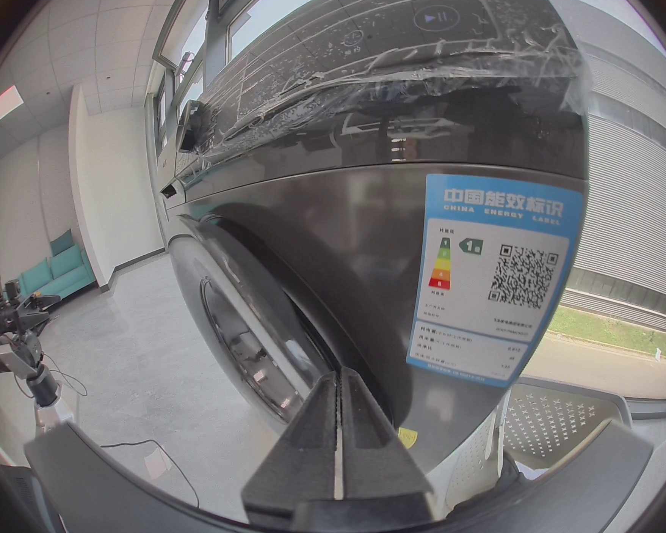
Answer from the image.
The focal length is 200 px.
Operator: Check whether the distance from the camera to point (298, 197) exceeds 7 centimetres. Answer yes or no.
Robot: Yes
Operator: What distance is there between point (298, 197) and point (452, 178)? Write numbers in words.
Robot: Nine centimetres
Operator: Using depth, how far is point (401, 381) from point (436, 371)? Write numbers in words.
Robot: Three centimetres
